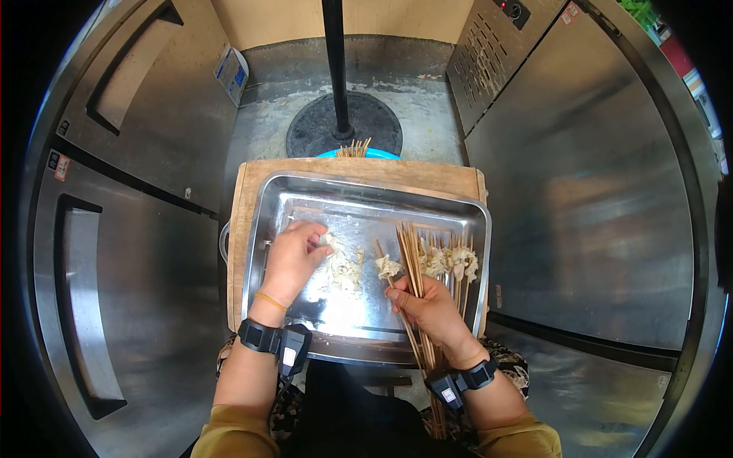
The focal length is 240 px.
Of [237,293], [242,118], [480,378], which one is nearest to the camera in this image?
[480,378]

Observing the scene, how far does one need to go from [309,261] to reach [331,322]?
0.278m

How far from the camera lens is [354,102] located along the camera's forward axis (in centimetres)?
77.9

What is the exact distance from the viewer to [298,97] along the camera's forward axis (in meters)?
0.797

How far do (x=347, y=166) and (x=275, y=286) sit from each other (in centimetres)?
24.5

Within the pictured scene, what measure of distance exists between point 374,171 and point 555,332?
46.6 centimetres

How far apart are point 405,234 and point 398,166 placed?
0.163 m

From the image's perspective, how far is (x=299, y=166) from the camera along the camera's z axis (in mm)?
403

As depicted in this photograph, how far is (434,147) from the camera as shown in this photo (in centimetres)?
83.4

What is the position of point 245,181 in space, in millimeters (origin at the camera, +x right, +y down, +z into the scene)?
(-250, -102, 392)

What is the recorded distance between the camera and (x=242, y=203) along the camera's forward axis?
15.13 inches

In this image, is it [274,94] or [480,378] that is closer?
[480,378]

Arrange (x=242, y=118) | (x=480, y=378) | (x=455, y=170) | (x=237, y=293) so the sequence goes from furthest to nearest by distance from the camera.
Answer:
(x=242, y=118) > (x=455, y=170) > (x=237, y=293) > (x=480, y=378)

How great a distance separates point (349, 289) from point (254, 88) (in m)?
0.918

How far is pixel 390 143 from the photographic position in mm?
767

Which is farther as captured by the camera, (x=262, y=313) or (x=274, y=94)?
(x=274, y=94)

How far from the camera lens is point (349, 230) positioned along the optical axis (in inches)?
15.35

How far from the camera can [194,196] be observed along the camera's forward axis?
42.5 cm

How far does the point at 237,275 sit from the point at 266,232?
0.102 m

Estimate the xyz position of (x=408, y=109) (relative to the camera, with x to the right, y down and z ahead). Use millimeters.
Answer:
(131, -507, 849)

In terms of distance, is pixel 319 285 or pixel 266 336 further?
pixel 319 285

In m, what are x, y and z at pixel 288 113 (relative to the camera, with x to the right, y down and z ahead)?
(-0.347, -0.476, 0.792)

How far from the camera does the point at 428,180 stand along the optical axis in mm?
417
